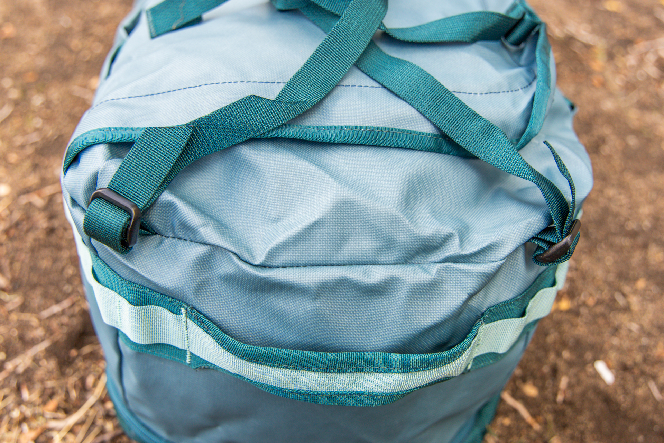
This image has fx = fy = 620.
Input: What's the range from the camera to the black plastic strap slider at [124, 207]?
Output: Around 0.362 m.
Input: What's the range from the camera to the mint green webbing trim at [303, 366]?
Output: Around 0.382 m.
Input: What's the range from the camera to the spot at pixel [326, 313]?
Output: Around 0.385 m.
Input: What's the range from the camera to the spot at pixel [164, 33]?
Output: Around 0.477 m.
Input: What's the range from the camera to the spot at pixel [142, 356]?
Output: Around 0.424 m.
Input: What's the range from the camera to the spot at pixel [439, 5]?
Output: Around 0.505 m.
